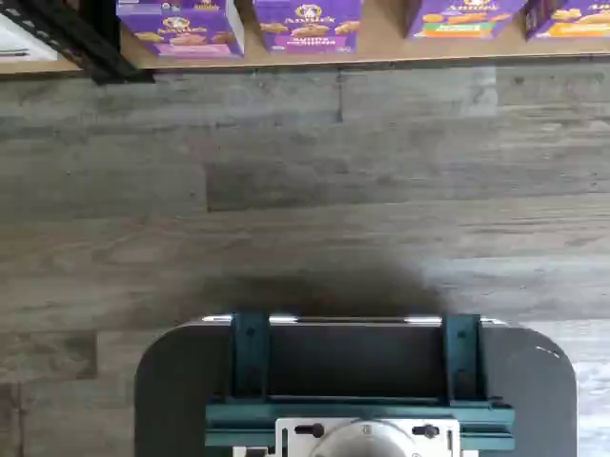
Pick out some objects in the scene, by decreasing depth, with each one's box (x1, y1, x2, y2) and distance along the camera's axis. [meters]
- purple snack box: [254, 0, 362, 53], 0.803 m
- purple snack box: [116, 0, 244, 58], 0.779 m

